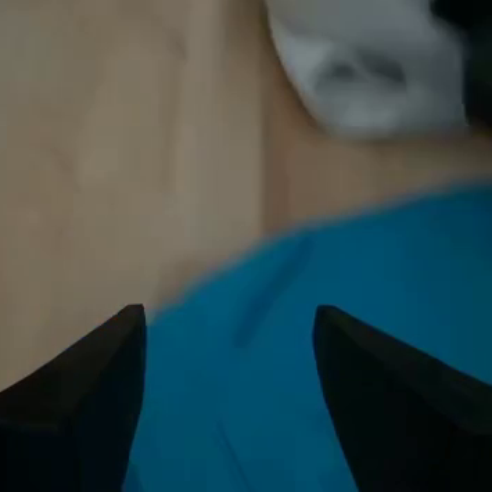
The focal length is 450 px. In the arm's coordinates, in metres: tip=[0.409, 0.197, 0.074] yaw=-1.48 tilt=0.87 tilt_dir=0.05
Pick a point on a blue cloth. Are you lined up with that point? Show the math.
Blue cloth: at (456, 268)
Going straight down, the gripper lands at: (204, 386)
Offset right in the picture ≈ 0.123 m
Offset up in the picture ≈ 0.057 m
Picture right, in the arm's axes = (cos(yaw), sin(yaw)) = (cos(-1.48), sin(-1.48)) = (0.091, -0.996)
Picture up, in the arm's axes = (-sin(yaw), cos(yaw)) = (0.996, 0.091)
Move = offset right × picture right + offset up × picture up = 0.123 × (0.091, -0.996) + 0.057 × (0.996, 0.091) = (0.068, -0.117) m
Goal = tip + move = (0.409, 0.197) + (0.068, -0.117) = (0.477, 0.080) m
Length of the move = √(0.068² + (-0.117)²) = 0.135 m
Lined up (within 0.02 m)? 0.135 ≥ 0.02, so no
